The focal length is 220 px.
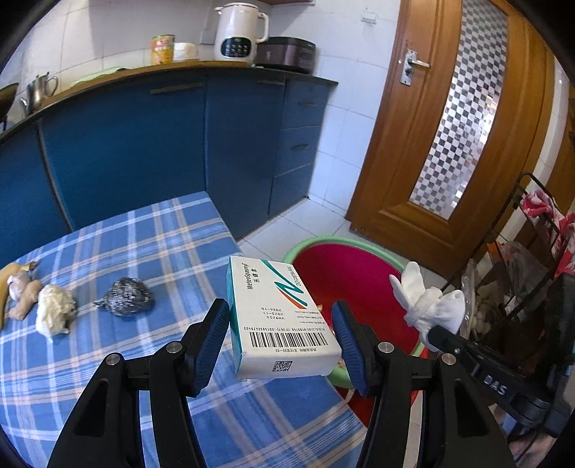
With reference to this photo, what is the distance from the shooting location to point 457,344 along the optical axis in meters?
0.129

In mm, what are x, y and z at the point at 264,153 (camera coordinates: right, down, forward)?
(-77, -390, 876)

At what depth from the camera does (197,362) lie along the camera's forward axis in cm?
7.0

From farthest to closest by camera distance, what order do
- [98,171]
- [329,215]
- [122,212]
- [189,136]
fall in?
[329,215] > [189,136] > [122,212] > [98,171]

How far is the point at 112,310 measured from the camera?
177mm

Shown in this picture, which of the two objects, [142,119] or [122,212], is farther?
[122,212]

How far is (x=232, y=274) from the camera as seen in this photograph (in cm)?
13.0

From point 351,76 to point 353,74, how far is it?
0.016 m

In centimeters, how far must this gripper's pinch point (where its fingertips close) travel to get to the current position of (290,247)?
98.1

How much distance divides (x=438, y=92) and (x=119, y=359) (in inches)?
44.90

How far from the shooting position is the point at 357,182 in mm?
1204

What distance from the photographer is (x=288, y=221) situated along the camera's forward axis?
126.3cm

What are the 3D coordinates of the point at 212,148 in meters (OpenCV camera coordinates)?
(-0.230, -0.316, 0.649)

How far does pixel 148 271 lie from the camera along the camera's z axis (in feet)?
0.809

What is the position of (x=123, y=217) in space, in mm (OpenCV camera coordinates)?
(-282, -49, 316)

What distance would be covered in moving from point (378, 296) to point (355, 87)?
1057mm

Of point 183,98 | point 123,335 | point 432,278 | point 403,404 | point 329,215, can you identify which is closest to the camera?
point 403,404

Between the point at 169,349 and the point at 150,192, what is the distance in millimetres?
611

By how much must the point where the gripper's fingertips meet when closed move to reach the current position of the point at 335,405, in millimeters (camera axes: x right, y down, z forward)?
(50, 117, 36)

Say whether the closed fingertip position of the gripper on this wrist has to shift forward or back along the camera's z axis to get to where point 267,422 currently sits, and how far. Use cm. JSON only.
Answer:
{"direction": "forward", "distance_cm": 2.0}

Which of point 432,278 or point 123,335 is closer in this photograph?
point 123,335

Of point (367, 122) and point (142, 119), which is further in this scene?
point (367, 122)

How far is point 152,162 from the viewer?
50.2cm

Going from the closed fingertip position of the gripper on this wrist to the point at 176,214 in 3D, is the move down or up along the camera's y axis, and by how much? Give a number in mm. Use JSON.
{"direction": "up", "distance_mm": 87}

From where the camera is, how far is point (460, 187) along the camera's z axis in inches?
30.88

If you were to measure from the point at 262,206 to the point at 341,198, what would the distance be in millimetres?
530

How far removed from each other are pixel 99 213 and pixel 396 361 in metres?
0.651
